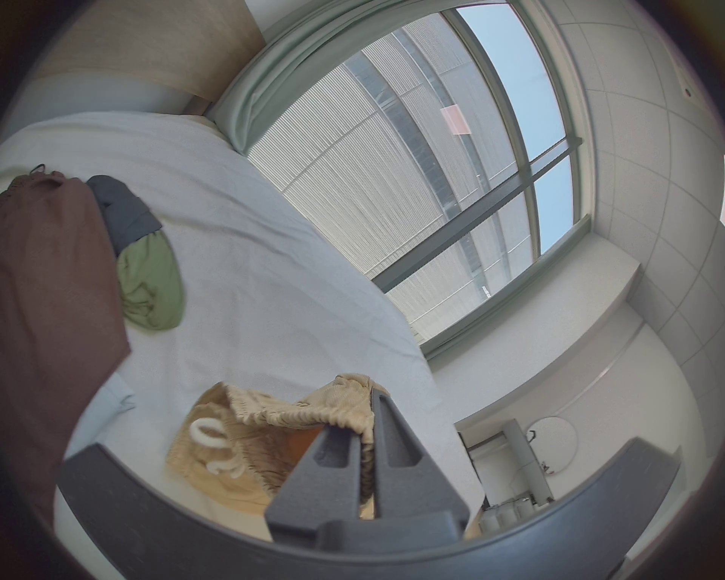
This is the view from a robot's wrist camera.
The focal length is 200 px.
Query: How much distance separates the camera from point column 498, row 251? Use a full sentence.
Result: Seen from the camera, point column 498, row 251 lies at a depth of 1.601 m.
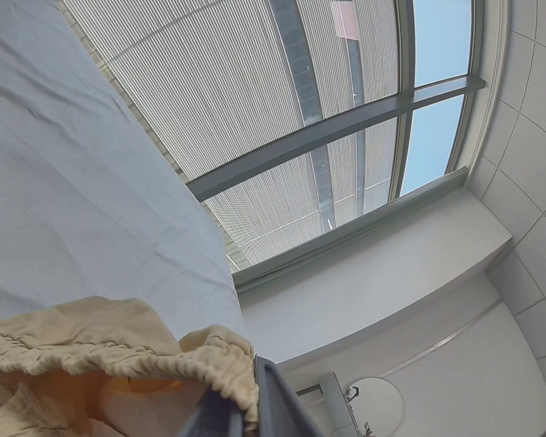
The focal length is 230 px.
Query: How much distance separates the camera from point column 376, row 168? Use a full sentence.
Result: Seen from the camera, point column 376, row 168 lies at a depth of 1.890 m.
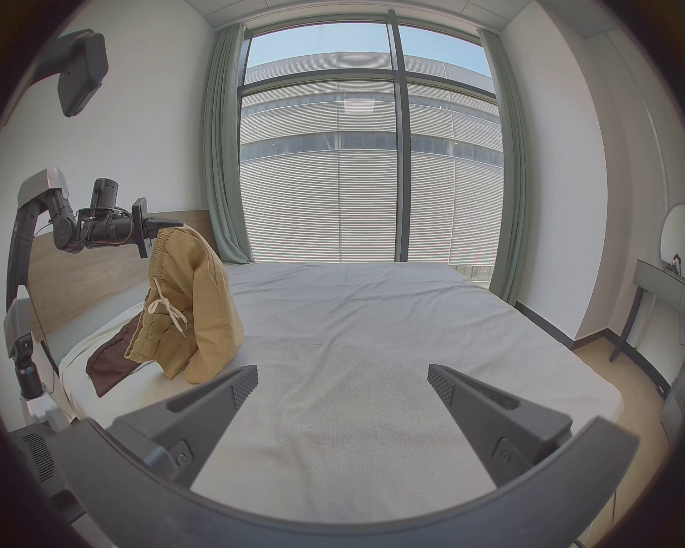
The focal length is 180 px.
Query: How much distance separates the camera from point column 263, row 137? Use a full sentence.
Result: Seen from the camera, point column 263, row 137 lies at a depth of 1.286 m.
